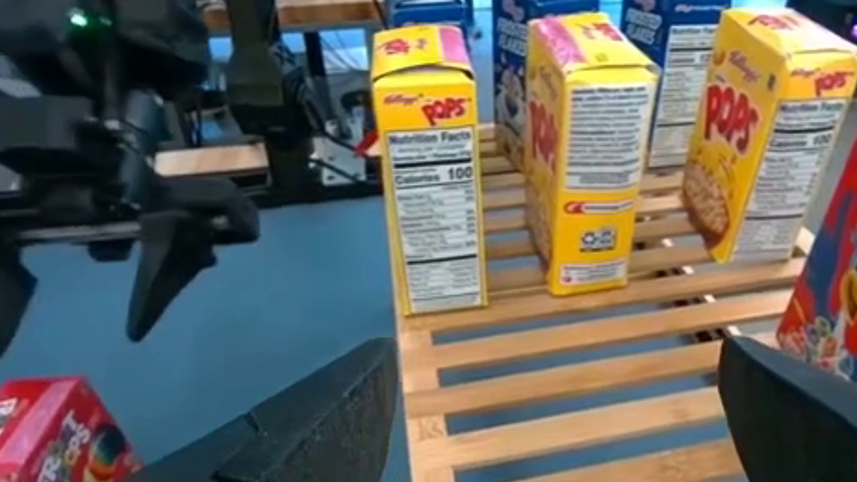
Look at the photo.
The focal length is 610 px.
To place the yellow cereal box @ (785, 67) at the red box @ (43, 445), which direction across the image would it travel, left or right? -> left
If the robot picked up the red box @ (43, 445) and carried it over to the yellow cereal box @ (785, 67), would it move up or down in the image? -> up
